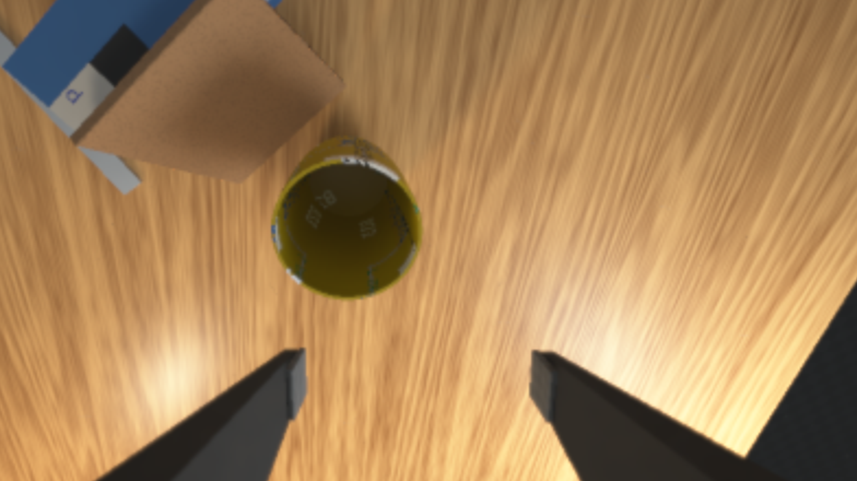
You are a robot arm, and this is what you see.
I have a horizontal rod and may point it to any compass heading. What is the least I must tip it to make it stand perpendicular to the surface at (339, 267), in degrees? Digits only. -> 2
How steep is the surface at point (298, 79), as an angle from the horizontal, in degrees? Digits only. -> 61
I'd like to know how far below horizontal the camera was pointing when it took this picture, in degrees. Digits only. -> 66
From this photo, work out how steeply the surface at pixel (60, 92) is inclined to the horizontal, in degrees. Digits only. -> 0
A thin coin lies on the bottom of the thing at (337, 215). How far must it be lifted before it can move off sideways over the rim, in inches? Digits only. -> 4.2
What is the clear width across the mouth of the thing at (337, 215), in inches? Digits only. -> 2.8
